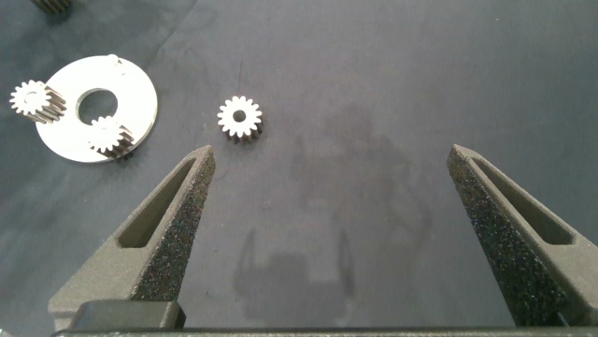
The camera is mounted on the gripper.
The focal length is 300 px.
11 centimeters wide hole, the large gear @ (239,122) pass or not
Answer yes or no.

Yes.

